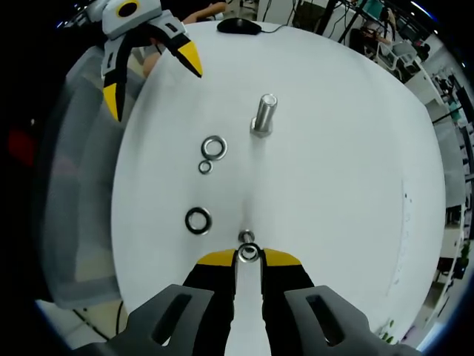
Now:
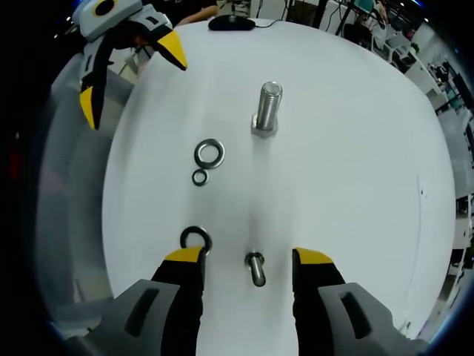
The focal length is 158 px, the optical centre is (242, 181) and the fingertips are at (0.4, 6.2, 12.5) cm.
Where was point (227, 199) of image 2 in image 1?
[227, 186]
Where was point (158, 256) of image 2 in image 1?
[164, 235]
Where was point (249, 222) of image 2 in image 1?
[244, 205]
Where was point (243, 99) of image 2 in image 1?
[244, 102]
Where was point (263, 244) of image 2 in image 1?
[255, 225]
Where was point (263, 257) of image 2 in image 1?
[254, 235]
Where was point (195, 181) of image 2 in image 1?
[201, 169]
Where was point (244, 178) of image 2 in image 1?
[241, 170]
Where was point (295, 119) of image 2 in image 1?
[288, 123]
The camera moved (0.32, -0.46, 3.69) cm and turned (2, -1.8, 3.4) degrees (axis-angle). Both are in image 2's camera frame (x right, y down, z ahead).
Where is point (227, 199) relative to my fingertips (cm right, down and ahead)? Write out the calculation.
Match in image 1: (227, 186)
Lens distortion: small
Corrected for the turn = (227, 186) rotated by (-2, 1.8, -3.4) degrees = (232, 192)
Shift in y = 192 - 199 = -7 px, too small to triangulate
Depth by eye ≈ 16.4 cm
Right of the camera = (x - centre x) · depth / focal length = (227 - 242) · 16.4 / 158 = -1.6 cm
Down from the camera = (y - centre y) · depth / focal length = (199 - 181) · 16.4 / 158 = 1.9 cm
Offset = (right, down, depth) - fingertips = (-1.6, 1.9, 16.4) - (0.4, 6.2, 12.5) = (-2.0, -4.3, 3.9) cm
Between the fingers? no
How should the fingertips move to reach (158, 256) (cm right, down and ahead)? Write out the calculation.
Match in image 1: (164, 235)
Lens distortion: too large to triangulate
Depth by eye ≈ 15.1 cm
Right of the camera ≈ -10.0 cm
Down from the camera ≈ 8.8 cm
Offset = (right, down, depth) - fingertips = (-10.0, 8.8, 15.1) - (0.4, 6.2, 12.5) = (-10.4, 2.6, 2.6) cm
Between the fingers? no
